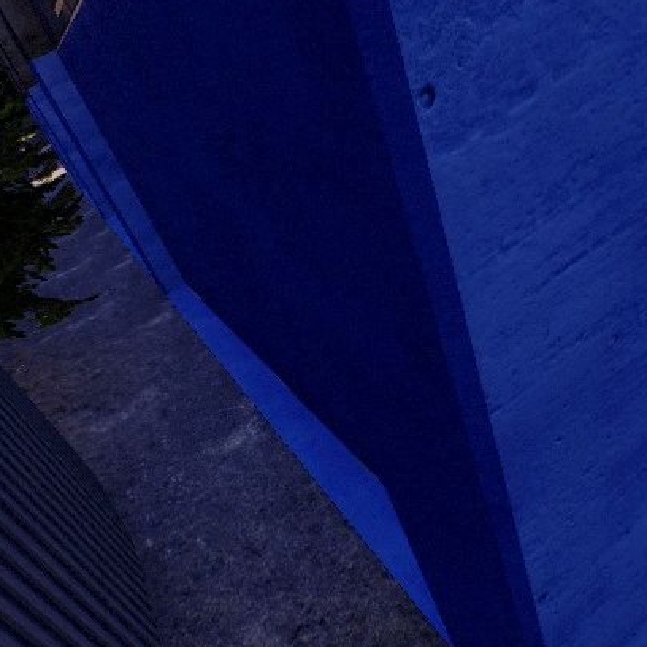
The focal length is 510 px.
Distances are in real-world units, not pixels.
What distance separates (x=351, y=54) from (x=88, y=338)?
11141mm

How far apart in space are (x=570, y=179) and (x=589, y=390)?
714 mm

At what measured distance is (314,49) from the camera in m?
1.06

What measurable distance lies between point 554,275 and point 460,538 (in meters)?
1.26

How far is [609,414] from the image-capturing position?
1.76 m

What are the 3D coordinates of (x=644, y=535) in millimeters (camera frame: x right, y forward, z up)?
(1354, 2263, -894)

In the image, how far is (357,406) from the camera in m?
2.37

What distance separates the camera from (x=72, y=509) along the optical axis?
4500 millimetres

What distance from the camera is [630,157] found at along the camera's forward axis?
1359mm

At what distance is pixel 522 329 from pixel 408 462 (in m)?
0.99

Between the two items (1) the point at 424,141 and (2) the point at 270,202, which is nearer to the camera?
(1) the point at 424,141

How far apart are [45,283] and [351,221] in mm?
16475

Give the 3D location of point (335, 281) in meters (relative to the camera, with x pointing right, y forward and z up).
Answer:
(0.04, 1.72, 0.14)

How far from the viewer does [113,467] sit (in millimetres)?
6971

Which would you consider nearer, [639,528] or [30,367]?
[639,528]

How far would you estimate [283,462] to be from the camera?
601 cm

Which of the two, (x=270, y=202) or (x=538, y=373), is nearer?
(x=538, y=373)

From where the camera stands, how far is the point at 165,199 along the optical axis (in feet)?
23.4

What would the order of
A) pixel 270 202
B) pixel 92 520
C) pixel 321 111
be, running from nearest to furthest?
pixel 321 111 < pixel 270 202 < pixel 92 520

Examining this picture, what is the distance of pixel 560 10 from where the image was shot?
1078mm

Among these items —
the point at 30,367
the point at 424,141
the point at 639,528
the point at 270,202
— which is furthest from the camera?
the point at 30,367

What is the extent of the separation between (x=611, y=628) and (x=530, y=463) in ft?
4.69

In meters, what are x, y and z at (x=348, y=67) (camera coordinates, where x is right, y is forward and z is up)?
(0.05, 1.00, 0.51)
